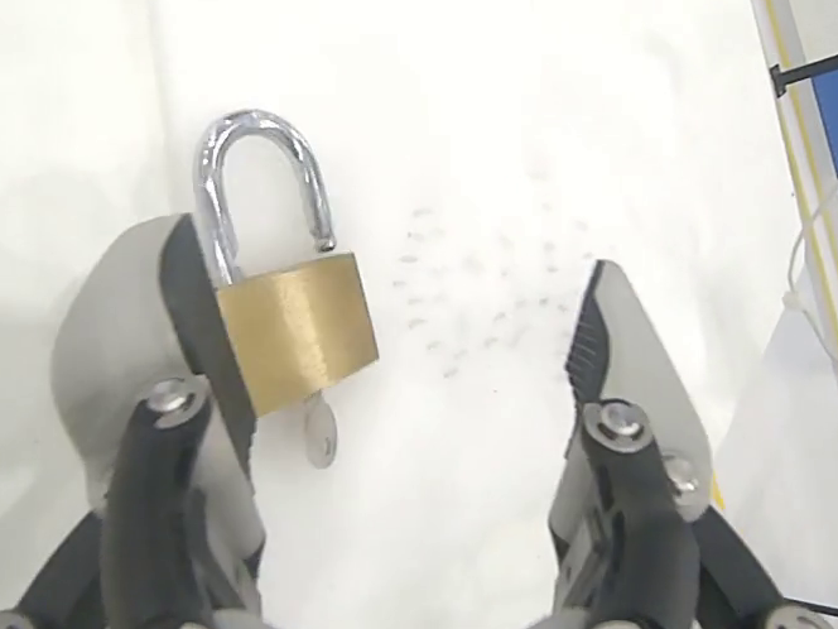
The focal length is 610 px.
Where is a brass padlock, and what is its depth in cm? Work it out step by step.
Location: (297, 325)
Endpoints: (233, 114), (336, 437)
Span in the image = √((336 − 233)² + (437 − 114)²) = 339 px
True span ≈ 9.5 cm
Depth = focal length × true span ÷ span in the image = 610 × 9.5 ÷ 339 = 17.1 cm
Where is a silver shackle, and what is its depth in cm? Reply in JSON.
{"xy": [235, 125], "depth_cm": 16.0}
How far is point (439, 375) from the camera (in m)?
0.212
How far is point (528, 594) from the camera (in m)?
0.243
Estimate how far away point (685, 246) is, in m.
0.367
